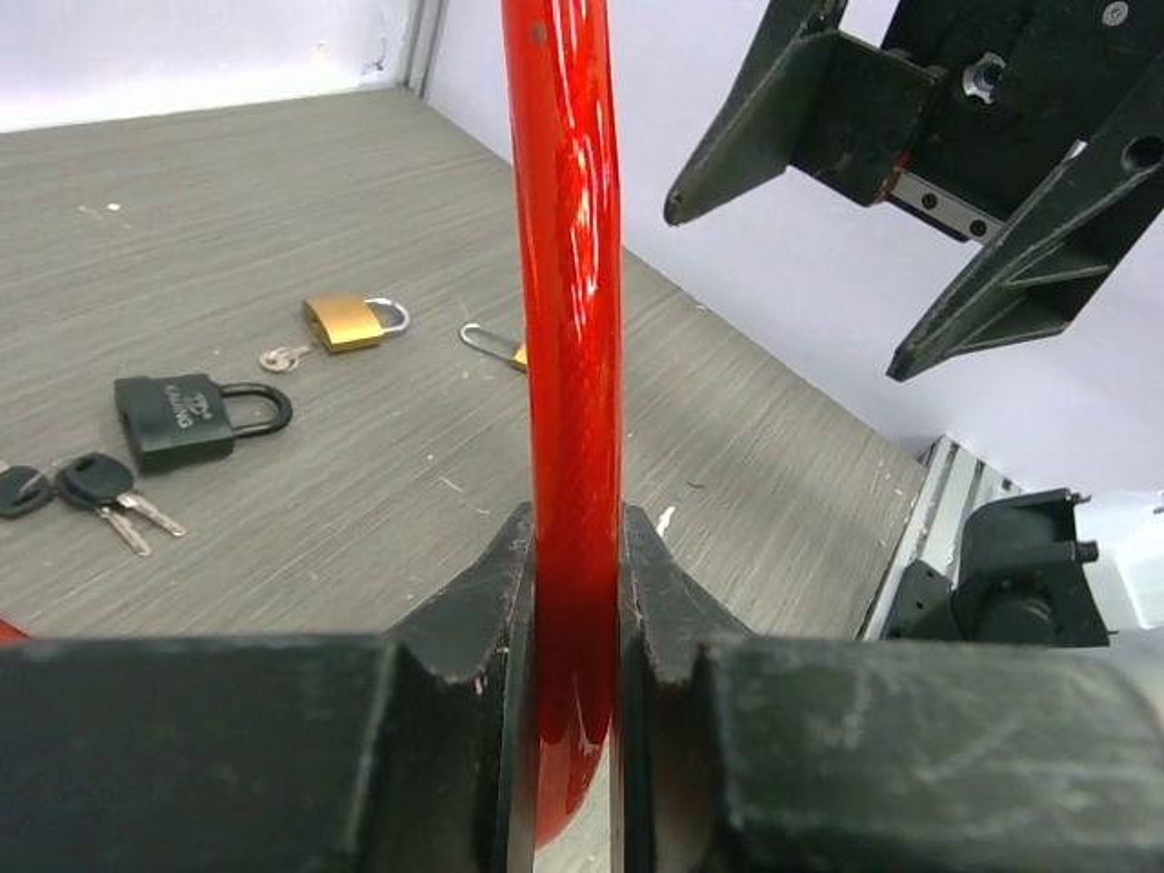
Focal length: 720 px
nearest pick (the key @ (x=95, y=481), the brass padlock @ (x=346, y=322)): the key
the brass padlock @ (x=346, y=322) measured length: 74mm
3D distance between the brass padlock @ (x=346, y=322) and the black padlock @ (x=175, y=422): 144mm
